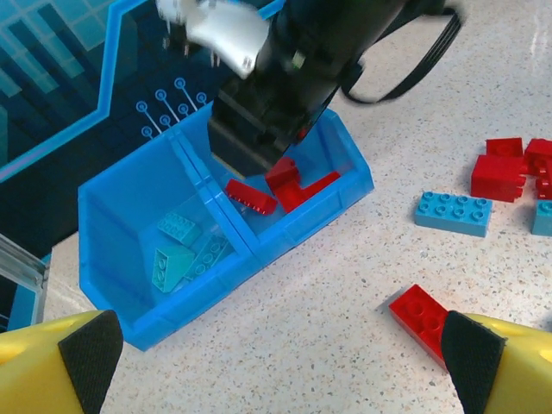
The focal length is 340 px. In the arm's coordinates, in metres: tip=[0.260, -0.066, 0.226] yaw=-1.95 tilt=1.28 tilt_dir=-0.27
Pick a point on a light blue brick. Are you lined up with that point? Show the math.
Light blue brick: pixel (542, 217)
Going straight down, the gripper lands: below the image
Gap right in the image ≈ 0.167 m
Gap up in the image ≈ 0.155 m
Image right, in the arm's axes = (cos(yaw), sin(yaw)) = (cos(-1.95), sin(-1.95)) = (-0.370, -0.929)
Image up, in the arm's axes = (-sin(yaw), cos(yaw)) = (0.929, -0.370)
Move = gap right × image right + gap up × image up = 0.167 × (-0.370, -0.929) + 0.155 × (0.929, -0.370) = (0.082, -0.212) m
New position = tip + move = (0.260, -0.066) + (0.082, -0.212) = (0.342, -0.278) m
Length of the move = √(0.082² + (-0.212)²) = 0.227 m
Lined up (within 0.02 m)? 0.227 ≥ 0.02, so no
